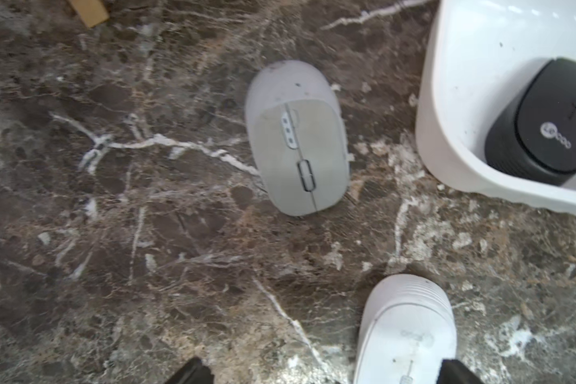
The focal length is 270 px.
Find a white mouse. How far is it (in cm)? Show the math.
Position in the image: (296, 129)
Opposite edges: (251, 148), (343, 125)
Size in the image = sqrt((343 - 251)^2 + (148 - 125)^2) = 95 px
Physical size ≈ 6.0 cm
Depth = focal length * physical size / size in the image = 270 * 6.0 / 95 = 17.1 cm
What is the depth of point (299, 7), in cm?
21.3
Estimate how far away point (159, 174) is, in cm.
20.2
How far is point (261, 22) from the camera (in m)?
0.212
